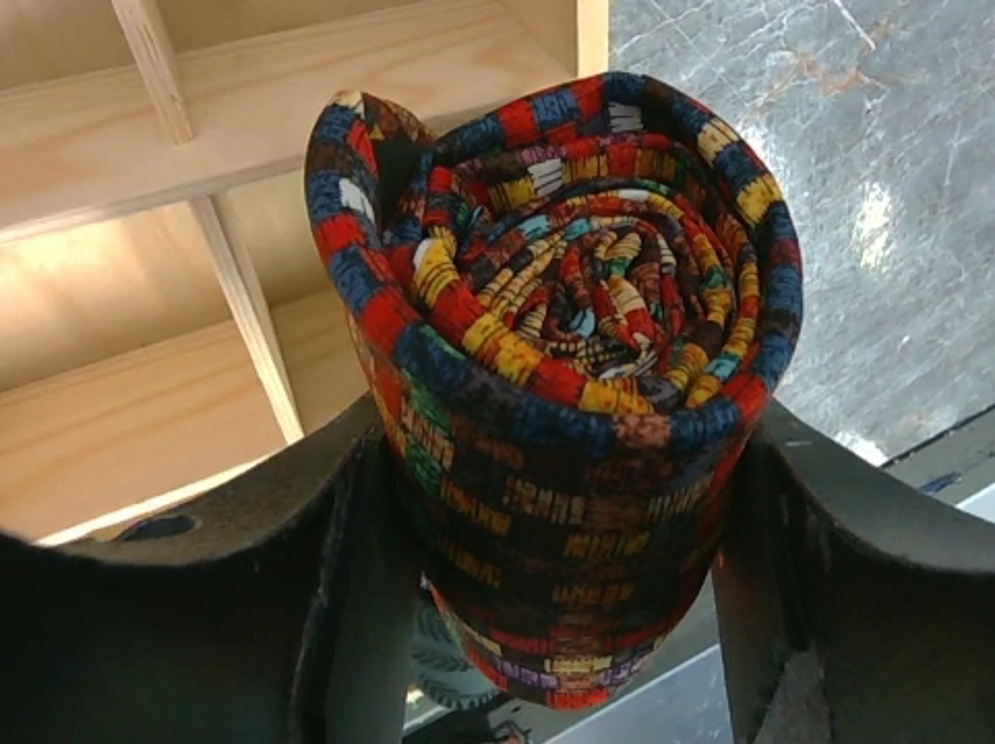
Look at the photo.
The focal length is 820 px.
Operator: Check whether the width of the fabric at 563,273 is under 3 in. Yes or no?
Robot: Yes.
